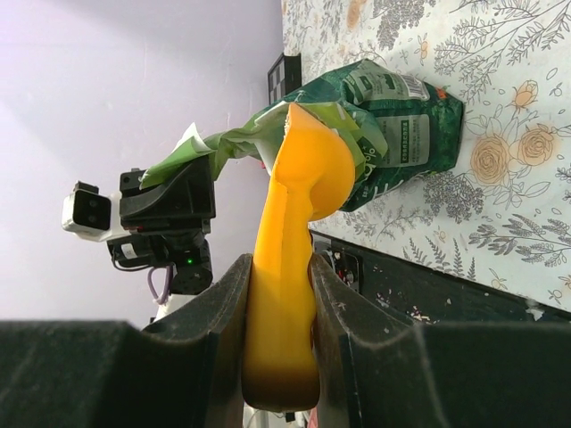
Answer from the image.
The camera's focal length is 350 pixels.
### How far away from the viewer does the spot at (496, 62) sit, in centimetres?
27 centimetres, roughly.

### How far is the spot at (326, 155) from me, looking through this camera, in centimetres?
About 19 centimetres from the camera.

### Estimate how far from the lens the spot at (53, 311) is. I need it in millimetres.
It's 793 millimetres away.

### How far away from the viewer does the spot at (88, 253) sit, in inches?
32 inches, roughly.

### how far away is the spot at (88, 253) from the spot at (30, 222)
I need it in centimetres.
14 centimetres

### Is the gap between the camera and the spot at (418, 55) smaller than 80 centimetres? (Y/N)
Y.

